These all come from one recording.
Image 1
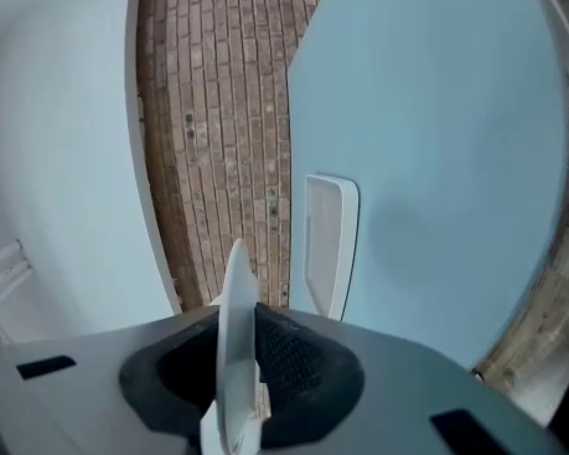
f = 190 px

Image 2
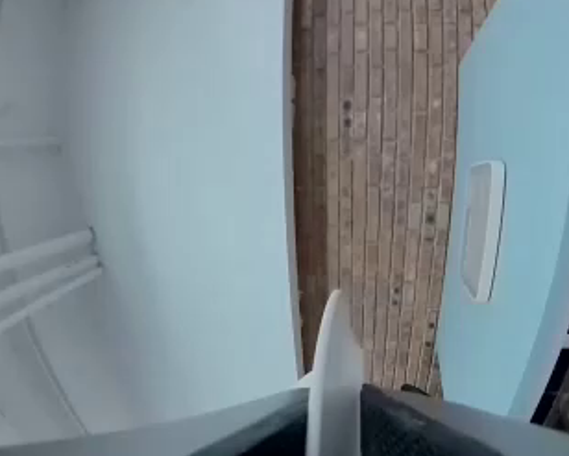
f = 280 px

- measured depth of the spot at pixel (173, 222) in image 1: 84.7 cm.
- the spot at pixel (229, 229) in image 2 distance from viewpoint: 128.8 cm.
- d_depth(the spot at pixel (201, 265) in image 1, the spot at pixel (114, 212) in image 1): 31.5 cm.
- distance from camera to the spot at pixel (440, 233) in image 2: 103.5 cm.
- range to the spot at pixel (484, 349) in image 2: 48.7 cm.
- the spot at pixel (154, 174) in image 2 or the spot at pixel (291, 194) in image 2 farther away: The spot at pixel (154, 174) in image 2.
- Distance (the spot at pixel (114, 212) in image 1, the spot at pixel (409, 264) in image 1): 103.6 cm.
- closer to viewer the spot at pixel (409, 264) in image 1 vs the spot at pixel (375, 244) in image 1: The spot at pixel (409, 264) in image 1.
